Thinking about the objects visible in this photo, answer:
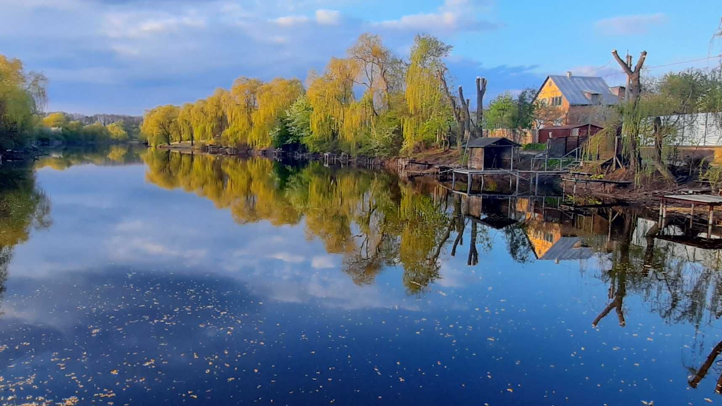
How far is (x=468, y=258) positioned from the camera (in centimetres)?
1452

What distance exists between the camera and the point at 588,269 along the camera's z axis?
1332 centimetres

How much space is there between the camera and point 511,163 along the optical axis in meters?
33.6

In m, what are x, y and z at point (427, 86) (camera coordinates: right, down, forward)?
(4.52, -8.29, 41.72)

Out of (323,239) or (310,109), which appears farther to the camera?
(310,109)

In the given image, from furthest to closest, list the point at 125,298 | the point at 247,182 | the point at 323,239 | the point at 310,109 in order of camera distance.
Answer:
the point at 310,109, the point at 247,182, the point at 323,239, the point at 125,298

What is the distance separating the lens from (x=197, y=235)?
52.7ft

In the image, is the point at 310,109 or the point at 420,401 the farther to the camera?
the point at 310,109

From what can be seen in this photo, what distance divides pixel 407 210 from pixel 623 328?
1358cm

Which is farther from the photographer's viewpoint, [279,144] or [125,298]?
[279,144]

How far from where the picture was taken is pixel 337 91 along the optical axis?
48403 millimetres

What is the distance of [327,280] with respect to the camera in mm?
11587

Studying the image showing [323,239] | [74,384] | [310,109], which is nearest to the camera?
[74,384]

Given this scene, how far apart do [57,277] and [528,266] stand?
33.7ft

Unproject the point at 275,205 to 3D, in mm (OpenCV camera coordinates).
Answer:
(-3624, 119, 23299)

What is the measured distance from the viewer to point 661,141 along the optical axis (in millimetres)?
24175

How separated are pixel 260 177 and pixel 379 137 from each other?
12797 mm

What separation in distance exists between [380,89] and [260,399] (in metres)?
43.2

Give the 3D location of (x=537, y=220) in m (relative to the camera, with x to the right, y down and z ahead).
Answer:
(6.11, 0.61, 21.20)

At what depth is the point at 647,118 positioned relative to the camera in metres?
24.4

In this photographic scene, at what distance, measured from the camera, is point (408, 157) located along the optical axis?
45048 millimetres

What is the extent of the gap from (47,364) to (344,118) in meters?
42.1

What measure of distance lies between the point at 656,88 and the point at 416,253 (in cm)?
1762
